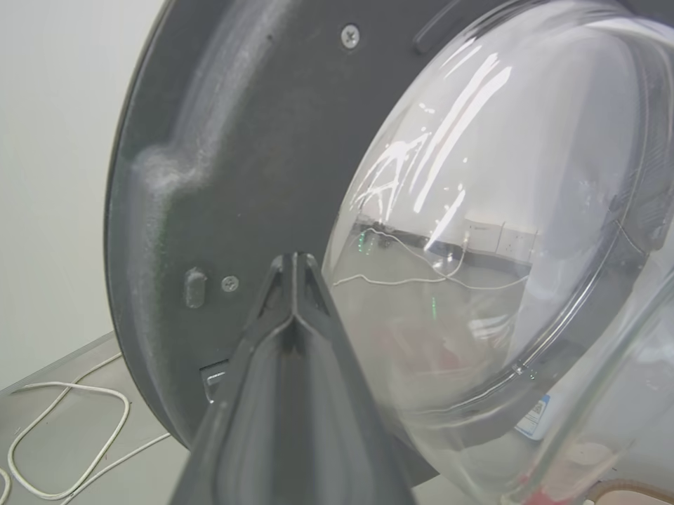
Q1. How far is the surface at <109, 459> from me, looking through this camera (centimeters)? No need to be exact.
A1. approx. 61cm

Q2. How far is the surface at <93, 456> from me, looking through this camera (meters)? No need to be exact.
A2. approx. 0.62m

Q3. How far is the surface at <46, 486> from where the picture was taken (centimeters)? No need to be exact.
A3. approx. 56cm

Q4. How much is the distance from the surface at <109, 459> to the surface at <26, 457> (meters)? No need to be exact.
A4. approx. 0.18m

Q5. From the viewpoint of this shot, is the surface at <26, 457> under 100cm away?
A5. yes

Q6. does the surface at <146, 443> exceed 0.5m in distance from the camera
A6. yes

